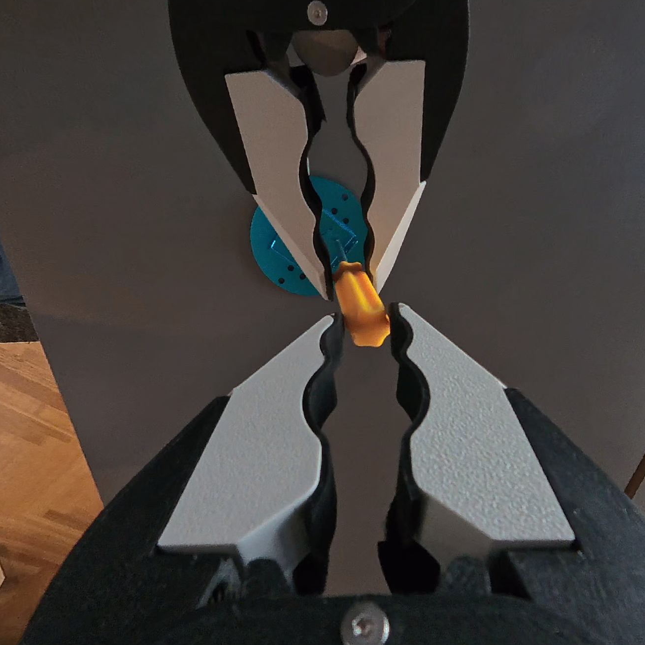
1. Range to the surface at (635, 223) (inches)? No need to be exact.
12 inches
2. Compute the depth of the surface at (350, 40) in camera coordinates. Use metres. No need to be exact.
0.15 metres
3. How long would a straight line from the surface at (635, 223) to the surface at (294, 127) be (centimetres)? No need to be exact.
30 centimetres
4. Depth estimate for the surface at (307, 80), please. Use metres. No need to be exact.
0.17 metres
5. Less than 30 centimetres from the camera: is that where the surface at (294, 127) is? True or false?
true
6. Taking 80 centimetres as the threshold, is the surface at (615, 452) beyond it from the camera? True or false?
false
